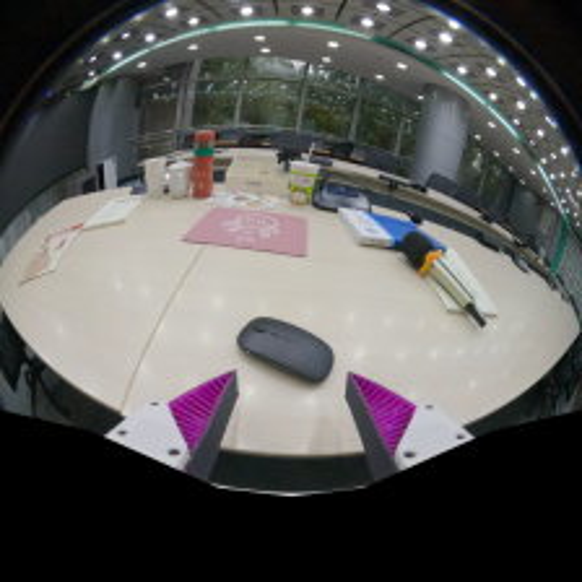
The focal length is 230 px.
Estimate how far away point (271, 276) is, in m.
0.37
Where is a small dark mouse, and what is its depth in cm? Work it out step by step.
Position in the image: (276, 341)
Opposite edges: (245, 328), (330, 365)
Span in the image = sqrt((330 - 245)**2 + (365 - 328)**2) = 93 px
True span ~ 10.3 cm
Depth = focal length * true span / span in the image = 230 * 10.3 / 93 = 25.5 cm
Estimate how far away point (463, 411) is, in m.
0.20
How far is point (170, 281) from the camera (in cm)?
32.3
